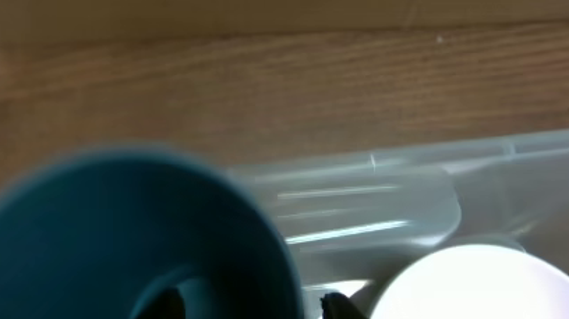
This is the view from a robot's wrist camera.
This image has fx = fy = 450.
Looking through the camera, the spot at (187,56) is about 33.6 cm away.
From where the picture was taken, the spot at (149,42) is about 33.8 cm away.
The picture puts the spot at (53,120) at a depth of 31.3 cm.
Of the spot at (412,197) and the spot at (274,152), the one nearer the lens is the spot at (412,197).
